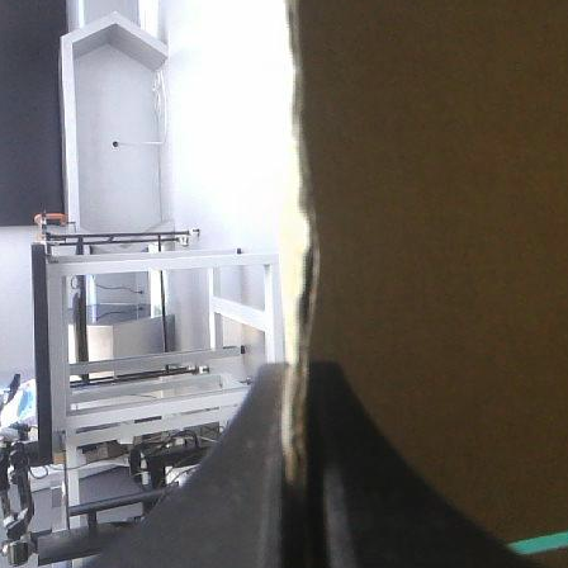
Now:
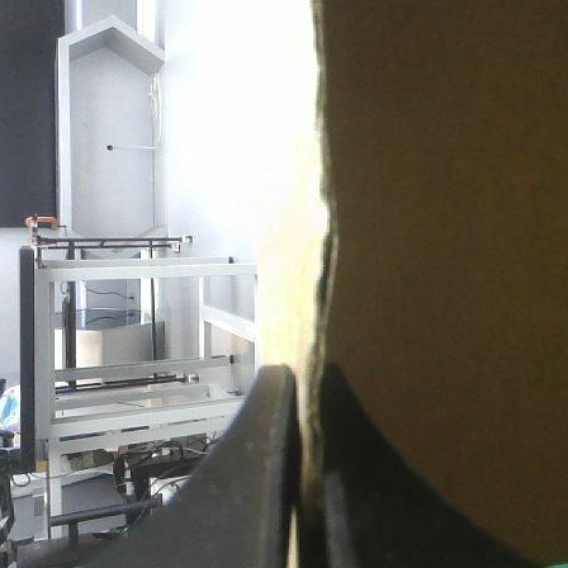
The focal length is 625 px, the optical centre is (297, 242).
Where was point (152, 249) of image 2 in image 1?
[161, 243]
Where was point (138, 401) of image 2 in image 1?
[151, 392]
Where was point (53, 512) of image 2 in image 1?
[72, 503]
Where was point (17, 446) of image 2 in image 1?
[33, 439]
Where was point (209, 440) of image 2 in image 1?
[222, 429]
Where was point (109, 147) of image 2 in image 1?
[115, 144]
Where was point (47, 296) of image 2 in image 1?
[59, 291]
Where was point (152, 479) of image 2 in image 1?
[168, 468]
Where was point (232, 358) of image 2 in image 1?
[243, 348]
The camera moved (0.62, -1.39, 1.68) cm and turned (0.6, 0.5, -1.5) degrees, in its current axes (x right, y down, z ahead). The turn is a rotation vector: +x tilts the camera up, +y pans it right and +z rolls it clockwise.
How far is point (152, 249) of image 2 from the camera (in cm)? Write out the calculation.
Same point in image 1: (161, 243)
Lens distortion: small
Corrected for the turn = (161, 243) rotated by (-0.6, -0.5, 1.5) degrees = (155, 246)
Disparity in x = 155 - 152 = 3 px, too small to triangulate
Estimated depth ~ 357.6 cm
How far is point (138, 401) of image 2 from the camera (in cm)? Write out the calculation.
Same point in image 1: (151, 392)
Lens distortion: small
Corrected for the turn = (151, 392) rotated by (-0.6, -0.5, 1.5) degrees = (141, 395)
Disparity in y = 395 - 401 = -6 px, too small to triangulate
Estimated depth ~ 262.3 cm
